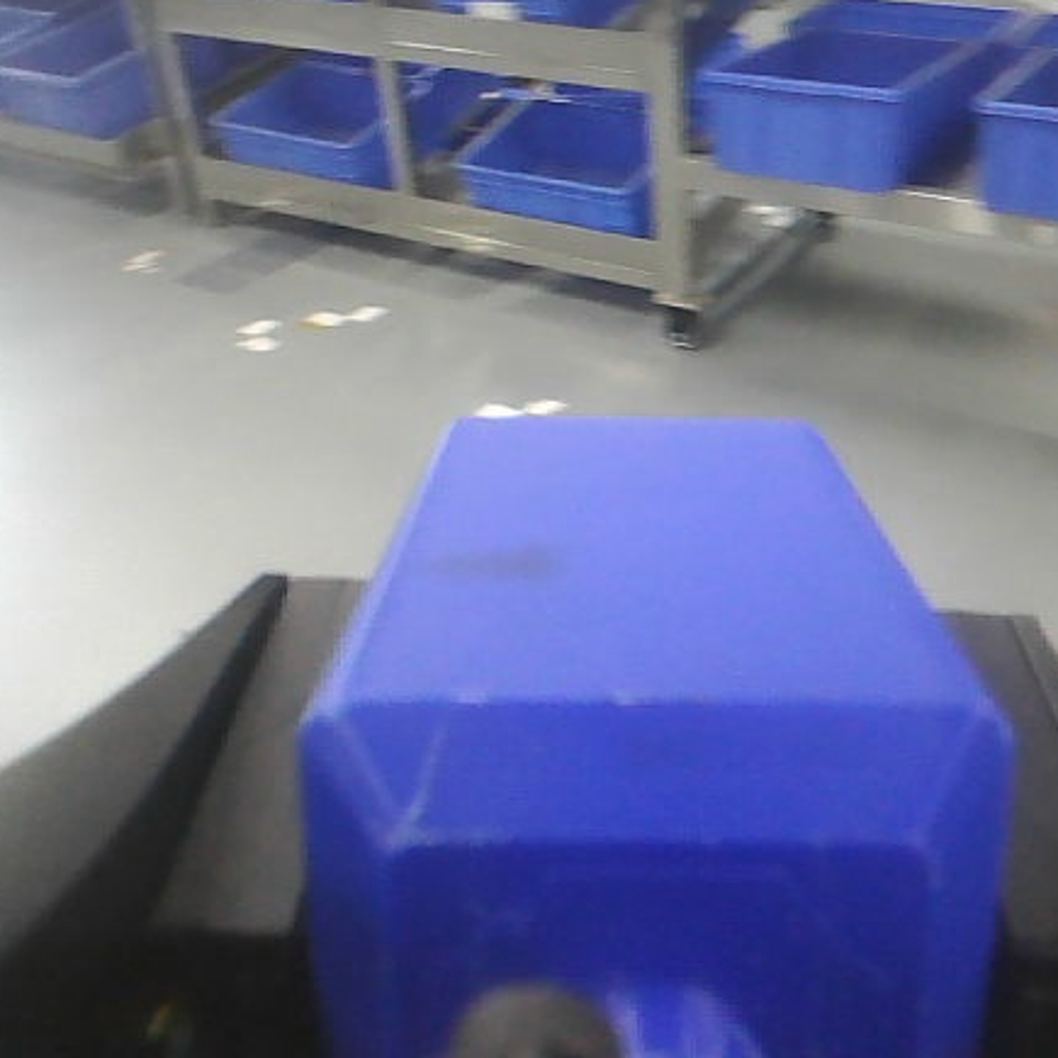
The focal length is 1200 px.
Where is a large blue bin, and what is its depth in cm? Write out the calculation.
Pixel: (653, 740)
Edge pixels: (302, 738), (1010, 738)
Size in pixels = 1010 - 302 = 708 px
Actual size ≈ 4.5 cm
Depth = focal length * actual size / size in pixels = 1200 * 4.5 / 708 = 7.6 cm
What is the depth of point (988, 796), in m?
0.076
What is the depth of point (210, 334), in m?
2.449
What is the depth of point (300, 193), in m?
2.841
